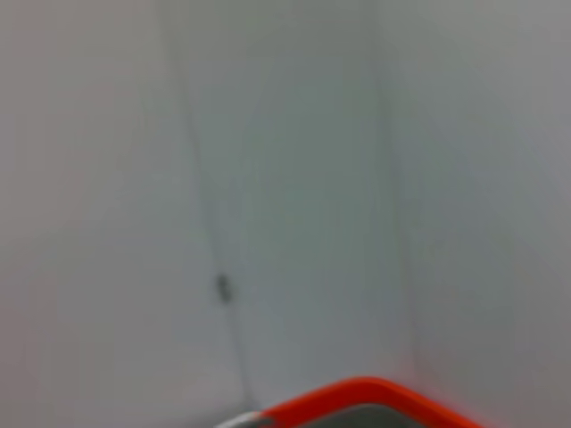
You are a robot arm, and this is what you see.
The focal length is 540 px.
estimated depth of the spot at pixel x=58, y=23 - 66.3 centimetres
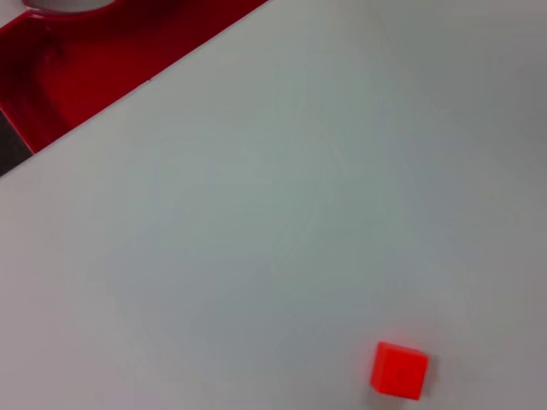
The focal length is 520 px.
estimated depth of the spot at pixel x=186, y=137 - 18.3 centimetres
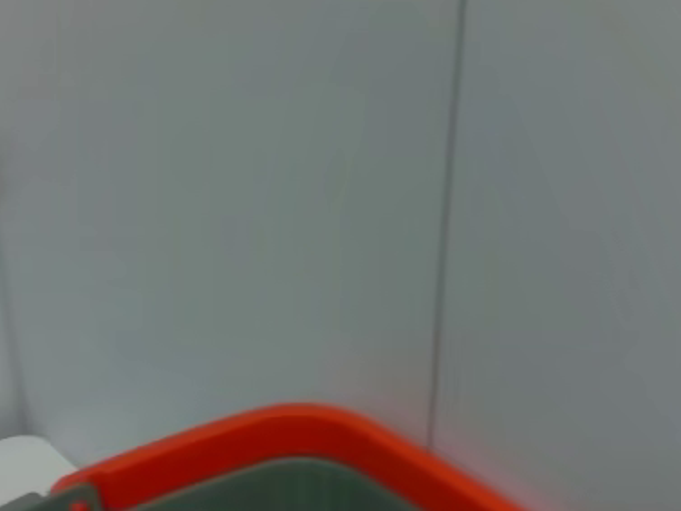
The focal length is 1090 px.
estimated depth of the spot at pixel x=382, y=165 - 44.2 centimetres
